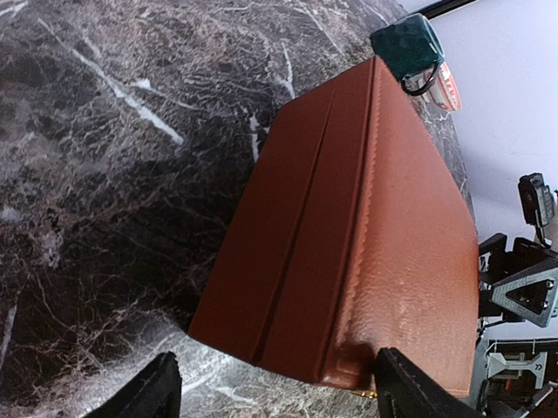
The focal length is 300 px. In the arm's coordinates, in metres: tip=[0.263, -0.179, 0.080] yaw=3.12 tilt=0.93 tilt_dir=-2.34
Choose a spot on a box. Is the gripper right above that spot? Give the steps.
Box: pixel (365, 236)
Spot straight below the gripper: (278, 368)
Gap right in the image ≈ 0.024 m
Gap up in the image ≈ 0.045 m
Image right, in the arm's axes = (cos(yaw), sin(yaw)) = (cos(3.12), sin(3.12)) = (-1.000, 0.022)
Image up, in the arm's axes = (-sin(yaw), cos(yaw)) = (-0.022, -1.000)
Move = gap right × image right + gap up × image up = 0.024 × (-1.000, 0.022) + 0.045 × (-0.022, -1.000) = (-0.025, -0.044) m
Goal = tip + move = (0.263, -0.179) + (-0.025, -0.044) = (0.238, -0.223) m
Length of the move = √((-0.025)² + (-0.044)²) = 0.051 m
Lined up (within 0.02 m)? 0.051 ≥ 0.02, so no
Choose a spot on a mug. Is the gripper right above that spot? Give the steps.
Mug: pixel (408, 47)
Spot straight below the gripper: (278, 368)
Gap right in the image ≈ 0.260 m
Gap up in the image ≈ 0.318 m
Image right, in the arm's axes = (cos(yaw), sin(yaw)) = (cos(3.12), sin(3.12)) = (-1.000, 0.022)
Image up, in the arm's axes = (-sin(yaw), cos(yaw)) = (-0.022, -1.000)
Move = gap right × image right + gap up × image up = 0.260 × (-1.000, 0.022) + 0.318 × (-0.022, -1.000) = (-0.267, -0.312) m
Goal = tip + move = (0.263, -0.179) + (-0.267, -0.312) = (-0.004, -0.491) m
Length of the move = √((-0.267)² + (-0.312)²) = 0.411 m
Lined up (within 0.02 m)? 0.411 ≥ 0.02, so no
